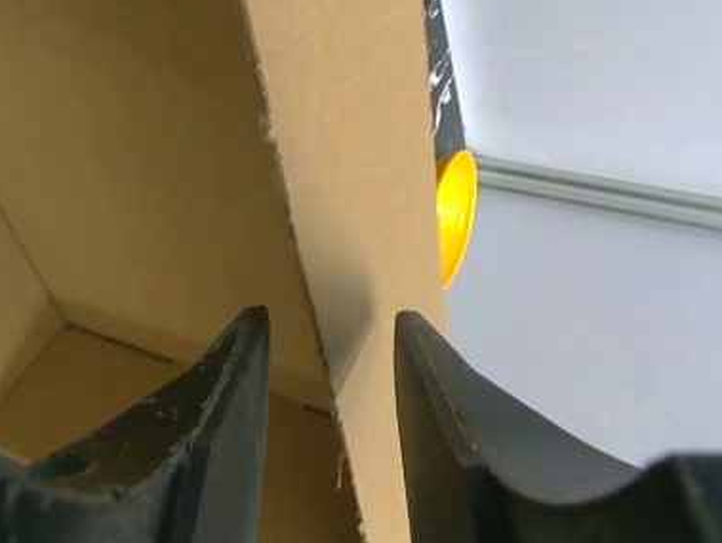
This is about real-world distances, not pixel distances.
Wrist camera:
Between the spot at pixel (656, 44) and the spot at pixel (381, 282), the distance is 0.577 metres.
When the spot at pixel (381, 282) and the spot at pixel (686, 100) are compared by camera distance, the farther is the spot at pixel (686, 100).
The picture puts the spot at pixel (610, 404) at a depth of 0.713 metres.
The distance of the spot at pixel (686, 100) from the spot at pixel (614, 444) is about 0.321 metres.
The distance between the lens and the spot at pixel (322, 391) is 0.260 metres.
